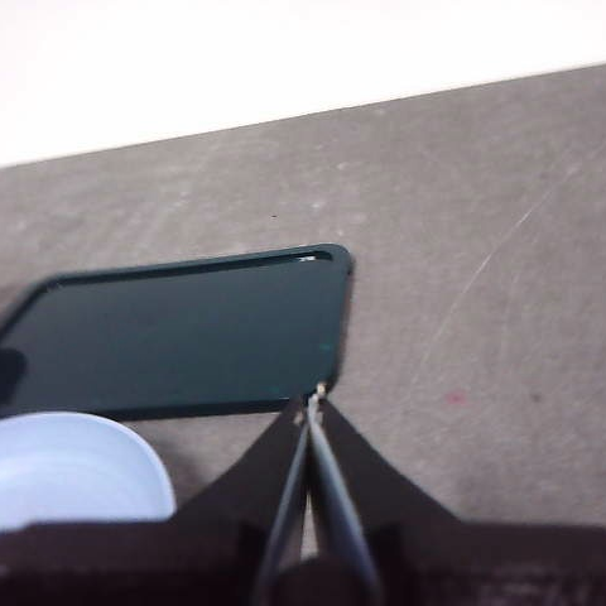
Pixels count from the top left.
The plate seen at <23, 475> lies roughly 24.2 centimeters from the fingertips.
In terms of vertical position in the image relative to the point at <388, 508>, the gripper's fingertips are further up.
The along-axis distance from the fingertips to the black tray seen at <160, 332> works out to 24.1 centimeters.
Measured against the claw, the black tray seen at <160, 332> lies left.
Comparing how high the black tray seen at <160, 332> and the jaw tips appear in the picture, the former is higher.
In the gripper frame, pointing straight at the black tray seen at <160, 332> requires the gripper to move down.
